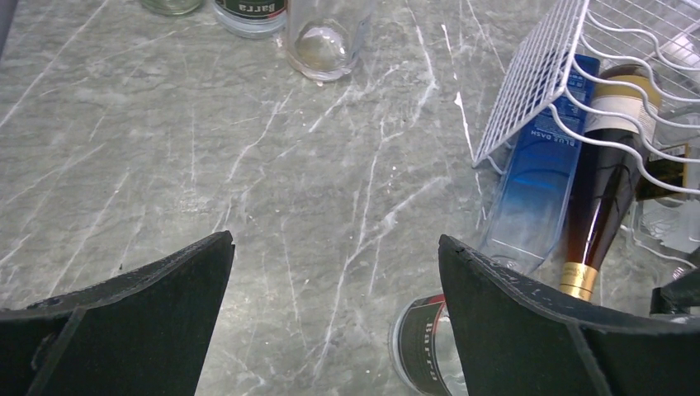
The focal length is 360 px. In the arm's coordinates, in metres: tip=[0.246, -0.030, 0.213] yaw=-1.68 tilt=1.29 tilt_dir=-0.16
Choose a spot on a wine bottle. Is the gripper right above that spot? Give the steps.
Wine bottle: at (606, 179)
Where the gripper would land: (300, 300)
Error right in the picture ≈ 0.313 m
Error up in the picture ≈ 0.129 m
Picture right, in the arm's axes = (cos(yaw), sin(yaw)) = (cos(-1.68), sin(-1.68)) = (-0.109, -0.994)
Picture up, in the arm's axes = (-sin(yaw), cos(yaw)) = (0.994, -0.109)
Move = error right * picture right + error up * picture up = 0.313 * (-0.109, -0.994) + 0.129 * (0.994, -0.109) = (0.094, -0.325) m
Target = tip + move = (0.246, -0.030) + (0.094, -0.325) = (0.340, -0.355) m
Distance to move = sqrt(0.094^2 + (-0.325)^2) = 0.338 m
Lined up (within 0.02 m)? 0.338 >= 0.02, so no
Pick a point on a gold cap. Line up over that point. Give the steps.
Gold cap: at (579, 275)
Where the gripper would land: (300, 300)
Error right in the picture ≈ 0.272 m
Error up in the picture ≈ 0.028 m
Picture right, in the arm's axes = (cos(yaw), sin(yaw)) = (cos(-1.68), sin(-1.68)) = (-0.109, -0.994)
Picture up, in the arm's axes = (-sin(yaw), cos(yaw)) = (0.994, -0.109)
Move = error right * picture right + error up * picture up = 0.272 * (-0.109, -0.994) + 0.028 * (0.994, -0.109) = (-0.002, -0.273) m
Target = tip + move = (0.246, -0.030) + (-0.002, -0.273) = (0.244, -0.303) m
Distance to move = sqrt((-0.002)^2 + (-0.273)^2) = 0.273 m
Lined up before the move (within 0.02 m)? 0.273 >= 0.02, so no
